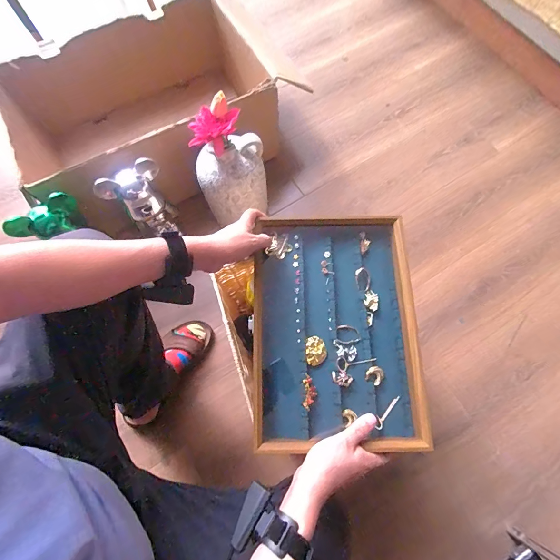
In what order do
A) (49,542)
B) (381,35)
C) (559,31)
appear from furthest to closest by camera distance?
(381,35)
(559,31)
(49,542)

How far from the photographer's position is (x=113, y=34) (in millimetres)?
780

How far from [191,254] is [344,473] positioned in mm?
344

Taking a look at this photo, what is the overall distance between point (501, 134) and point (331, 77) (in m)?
0.589

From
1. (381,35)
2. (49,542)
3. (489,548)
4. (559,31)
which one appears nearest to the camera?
(49,542)

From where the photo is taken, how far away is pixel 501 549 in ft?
2.084

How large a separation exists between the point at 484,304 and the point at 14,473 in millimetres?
954

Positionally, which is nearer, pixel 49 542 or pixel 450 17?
pixel 49 542

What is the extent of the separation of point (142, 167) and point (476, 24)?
51.15 inches

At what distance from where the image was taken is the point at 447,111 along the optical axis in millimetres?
1016

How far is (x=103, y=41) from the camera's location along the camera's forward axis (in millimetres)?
786

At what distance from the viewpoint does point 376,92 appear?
1039 mm

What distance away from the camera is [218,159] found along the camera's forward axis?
65.2 centimetres

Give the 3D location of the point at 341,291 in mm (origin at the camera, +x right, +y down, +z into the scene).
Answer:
(102, 20, 512)

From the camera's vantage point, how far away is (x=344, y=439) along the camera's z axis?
0.406 metres

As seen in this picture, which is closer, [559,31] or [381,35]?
[559,31]

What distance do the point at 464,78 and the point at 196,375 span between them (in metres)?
1.311

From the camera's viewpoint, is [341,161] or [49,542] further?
[341,161]

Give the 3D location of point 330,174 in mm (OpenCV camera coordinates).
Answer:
(156, -323, 942)

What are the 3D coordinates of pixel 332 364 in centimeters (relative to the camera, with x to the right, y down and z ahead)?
(8.1, 13.2, 47.6)

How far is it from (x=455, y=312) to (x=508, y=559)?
50.8cm

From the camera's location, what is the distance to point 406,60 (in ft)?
3.564

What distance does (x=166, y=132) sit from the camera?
2.245 feet
